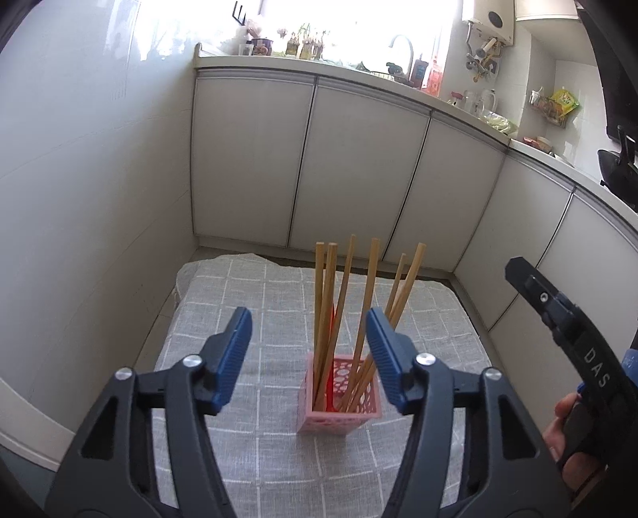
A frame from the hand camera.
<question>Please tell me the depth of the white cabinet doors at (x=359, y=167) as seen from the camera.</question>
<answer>That's 0.782 metres.</answer>
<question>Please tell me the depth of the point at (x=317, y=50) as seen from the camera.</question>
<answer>That's 0.978 metres.</answer>
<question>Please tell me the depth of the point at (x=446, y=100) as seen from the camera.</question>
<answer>That's 1.032 metres.</answer>
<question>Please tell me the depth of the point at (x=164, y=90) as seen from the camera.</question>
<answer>That's 0.437 metres.</answer>
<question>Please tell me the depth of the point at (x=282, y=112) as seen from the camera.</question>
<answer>That's 0.663 metres.</answer>
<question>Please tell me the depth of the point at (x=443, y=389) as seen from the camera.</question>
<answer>That's 0.057 metres.</answer>
